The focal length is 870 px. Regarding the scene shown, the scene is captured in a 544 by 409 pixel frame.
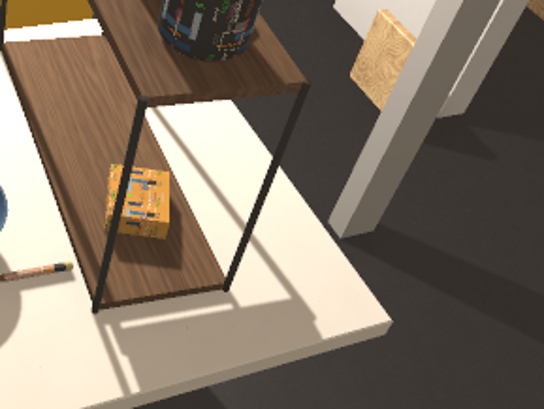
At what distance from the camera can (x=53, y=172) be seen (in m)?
1.06

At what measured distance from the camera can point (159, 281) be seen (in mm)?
995

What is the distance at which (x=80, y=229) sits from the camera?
1.01 m

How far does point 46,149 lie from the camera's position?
1.09m

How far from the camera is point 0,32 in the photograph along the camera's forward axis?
119.7cm

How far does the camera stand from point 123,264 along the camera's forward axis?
997mm
